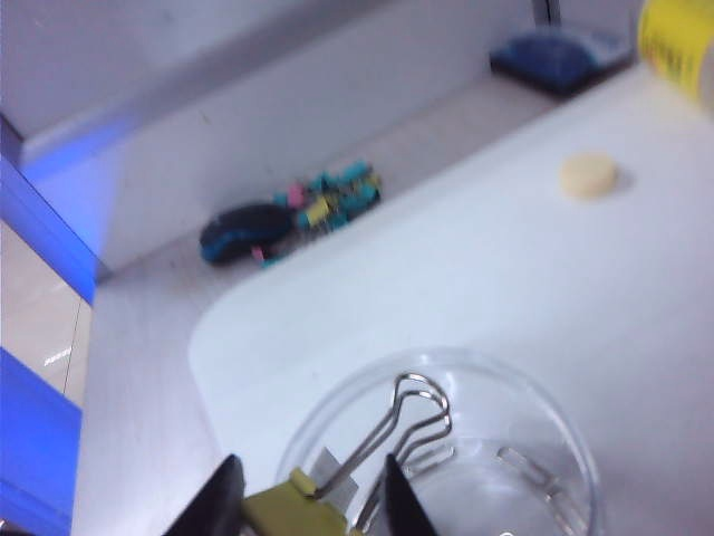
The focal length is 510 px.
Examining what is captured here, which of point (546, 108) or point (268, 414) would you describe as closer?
point (268, 414)

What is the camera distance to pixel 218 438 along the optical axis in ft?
0.915

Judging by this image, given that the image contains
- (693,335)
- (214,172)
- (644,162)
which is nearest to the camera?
(693,335)

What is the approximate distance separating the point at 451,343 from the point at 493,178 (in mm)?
148

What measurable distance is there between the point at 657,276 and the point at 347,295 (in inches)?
6.82

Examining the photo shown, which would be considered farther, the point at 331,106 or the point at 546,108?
the point at 331,106

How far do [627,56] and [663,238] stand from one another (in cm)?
32.0

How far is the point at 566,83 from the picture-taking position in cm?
49.8

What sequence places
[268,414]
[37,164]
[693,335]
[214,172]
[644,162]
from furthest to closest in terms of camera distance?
[214,172]
[37,164]
[644,162]
[268,414]
[693,335]

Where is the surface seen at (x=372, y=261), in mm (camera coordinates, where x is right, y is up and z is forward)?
(6, 3, 342)

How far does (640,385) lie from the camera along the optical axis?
21.6 cm

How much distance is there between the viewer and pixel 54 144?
0.484 meters

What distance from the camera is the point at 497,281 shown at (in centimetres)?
28.8

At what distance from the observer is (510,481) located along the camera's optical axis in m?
0.205

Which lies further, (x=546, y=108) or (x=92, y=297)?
(x=92, y=297)

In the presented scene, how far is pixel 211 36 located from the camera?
1.646 feet

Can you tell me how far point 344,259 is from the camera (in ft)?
1.168

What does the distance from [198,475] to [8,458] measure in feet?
1.431

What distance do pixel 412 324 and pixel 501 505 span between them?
4.34 inches

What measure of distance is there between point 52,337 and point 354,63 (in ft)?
6.363

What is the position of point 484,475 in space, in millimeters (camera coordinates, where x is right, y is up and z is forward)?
(50, -86, 211)

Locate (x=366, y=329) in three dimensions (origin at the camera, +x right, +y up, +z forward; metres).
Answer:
(0.002, -0.037, 0.297)

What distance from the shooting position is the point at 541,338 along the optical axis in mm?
251
